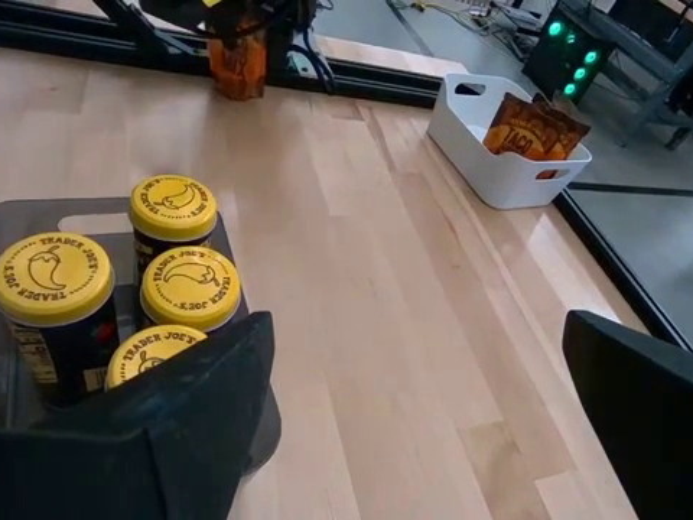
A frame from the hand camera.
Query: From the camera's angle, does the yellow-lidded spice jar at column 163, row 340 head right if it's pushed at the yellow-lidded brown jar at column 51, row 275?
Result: no
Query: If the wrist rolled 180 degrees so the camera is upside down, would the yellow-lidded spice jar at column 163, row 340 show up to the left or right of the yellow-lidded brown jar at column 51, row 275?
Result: left
